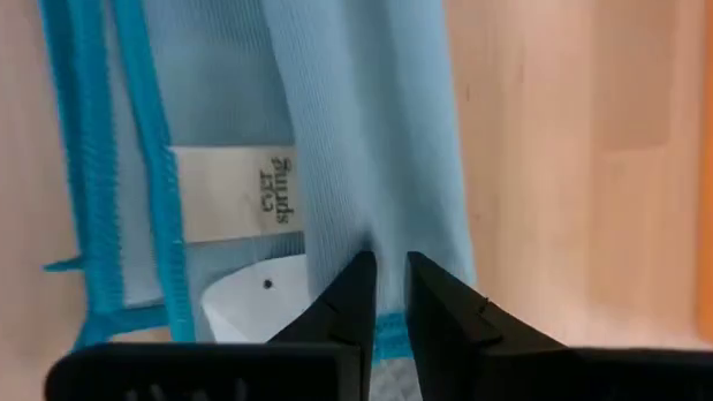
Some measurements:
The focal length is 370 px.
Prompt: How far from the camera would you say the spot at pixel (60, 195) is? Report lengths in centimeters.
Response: 10.2 cm from the camera.

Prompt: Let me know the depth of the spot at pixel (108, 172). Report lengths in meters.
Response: It's roughly 0.101 m from the lens.

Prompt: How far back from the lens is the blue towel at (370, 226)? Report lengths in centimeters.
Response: That's 11.3 cm.

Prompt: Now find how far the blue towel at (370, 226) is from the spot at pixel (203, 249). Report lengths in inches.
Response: Straight line: 1.9 in.

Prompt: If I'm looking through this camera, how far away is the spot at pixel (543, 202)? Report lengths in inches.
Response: Around 6.1 in.

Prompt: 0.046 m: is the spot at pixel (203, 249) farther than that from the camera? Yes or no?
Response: yes

